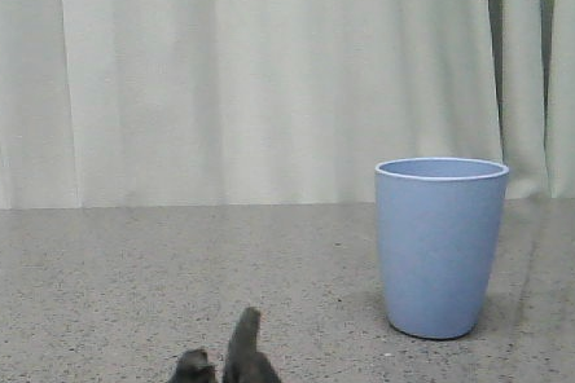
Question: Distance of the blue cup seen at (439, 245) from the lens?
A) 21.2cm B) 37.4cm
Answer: B

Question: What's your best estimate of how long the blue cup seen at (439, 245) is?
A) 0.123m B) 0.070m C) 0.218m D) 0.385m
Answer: A

